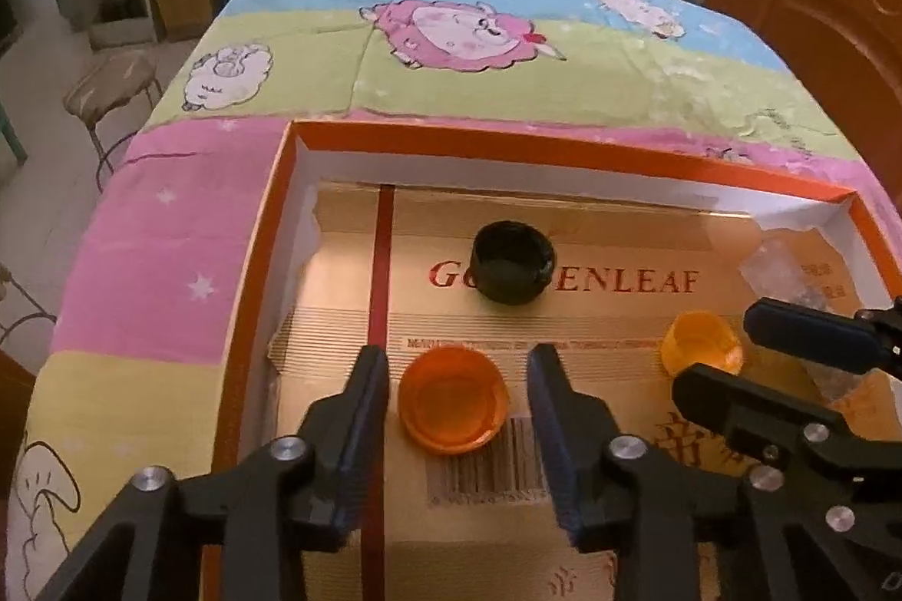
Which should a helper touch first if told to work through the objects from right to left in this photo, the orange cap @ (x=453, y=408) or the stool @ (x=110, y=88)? the orange cap
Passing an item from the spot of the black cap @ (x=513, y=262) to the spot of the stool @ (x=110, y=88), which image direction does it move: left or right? left
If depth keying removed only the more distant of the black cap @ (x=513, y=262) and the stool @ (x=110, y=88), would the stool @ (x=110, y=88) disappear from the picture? yes
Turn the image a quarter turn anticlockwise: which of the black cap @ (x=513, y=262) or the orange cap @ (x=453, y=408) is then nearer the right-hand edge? the orange cap
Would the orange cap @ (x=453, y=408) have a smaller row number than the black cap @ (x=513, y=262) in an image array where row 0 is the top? no
